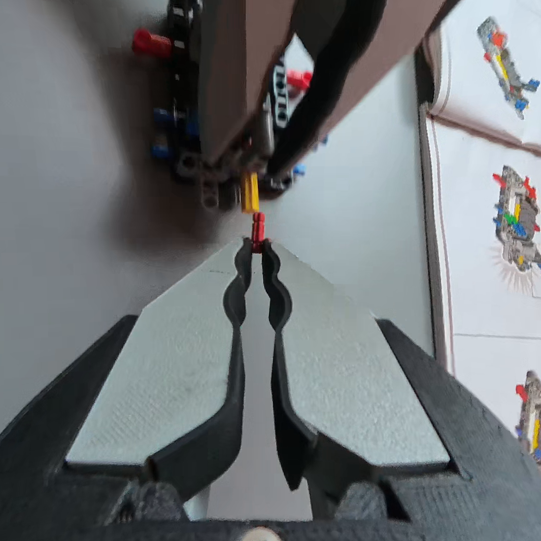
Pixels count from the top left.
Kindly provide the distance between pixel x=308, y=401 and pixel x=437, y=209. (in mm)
They're about 189 mm apart.

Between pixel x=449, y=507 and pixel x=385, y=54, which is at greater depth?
Farther: pixel x=385, y=54

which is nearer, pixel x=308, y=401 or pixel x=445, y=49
Looks like pixel x=308, y=401.

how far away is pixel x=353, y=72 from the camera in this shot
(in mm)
124 mm.

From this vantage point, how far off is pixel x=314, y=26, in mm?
Roughly 143 mm from the viewpoint.

